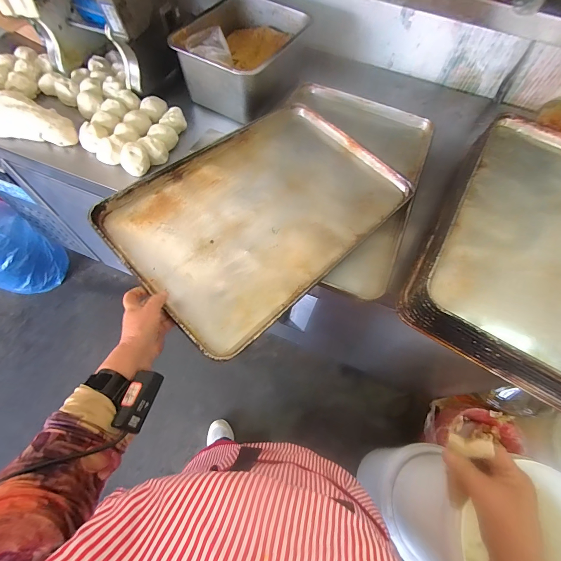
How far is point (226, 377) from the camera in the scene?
1.276 m

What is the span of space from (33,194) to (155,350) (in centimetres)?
90.7

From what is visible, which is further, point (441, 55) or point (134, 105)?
point (441, 55)

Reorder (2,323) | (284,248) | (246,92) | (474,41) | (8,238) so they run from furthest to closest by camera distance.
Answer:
1. (2,323)
2. (8,238)
3. (474,41)
4. (246,92)
5. (284,248)

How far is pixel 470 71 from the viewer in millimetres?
926

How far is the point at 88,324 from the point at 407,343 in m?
1.475

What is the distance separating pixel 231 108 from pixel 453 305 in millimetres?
720

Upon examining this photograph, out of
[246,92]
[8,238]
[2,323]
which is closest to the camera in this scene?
[246,92]

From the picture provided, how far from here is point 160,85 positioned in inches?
33.59

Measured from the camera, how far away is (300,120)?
78.3 cm

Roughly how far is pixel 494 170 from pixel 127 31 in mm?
869

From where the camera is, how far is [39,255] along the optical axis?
1.281 metres

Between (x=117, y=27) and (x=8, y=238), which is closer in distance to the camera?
(x=117, y=27)

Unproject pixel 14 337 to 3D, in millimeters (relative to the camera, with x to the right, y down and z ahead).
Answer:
(-1160, 248, 1301)

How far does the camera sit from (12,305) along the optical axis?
1359 millimetres

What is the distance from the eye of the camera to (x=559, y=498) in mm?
602

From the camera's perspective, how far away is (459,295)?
49.3 centimetres

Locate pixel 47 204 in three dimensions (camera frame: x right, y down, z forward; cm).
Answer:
(-80.4, -26.3, 103.0)

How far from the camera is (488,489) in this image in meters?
0.321

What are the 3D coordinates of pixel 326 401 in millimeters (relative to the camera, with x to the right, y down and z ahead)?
(198, 521, 1281)

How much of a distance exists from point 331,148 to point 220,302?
0.503 metres

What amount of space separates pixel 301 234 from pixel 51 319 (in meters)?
1.368
